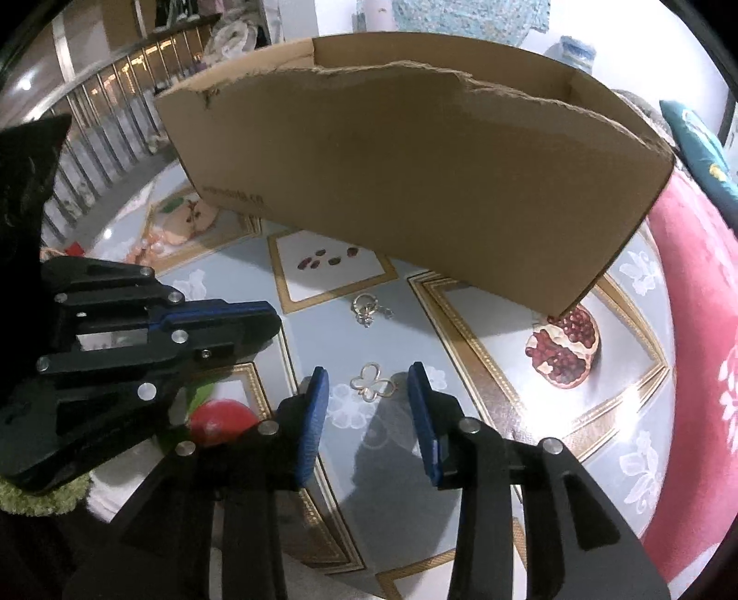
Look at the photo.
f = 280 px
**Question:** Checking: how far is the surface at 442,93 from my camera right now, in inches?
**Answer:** 2.9 in

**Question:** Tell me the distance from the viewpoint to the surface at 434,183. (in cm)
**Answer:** 10.9 cm

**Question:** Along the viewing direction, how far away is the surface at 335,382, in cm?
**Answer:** 13.1 cm

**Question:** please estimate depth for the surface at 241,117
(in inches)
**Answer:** 4.6 in

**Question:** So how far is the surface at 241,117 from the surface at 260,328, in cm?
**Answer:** 11.3 cm

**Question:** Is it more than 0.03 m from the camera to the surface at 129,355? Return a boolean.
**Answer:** true

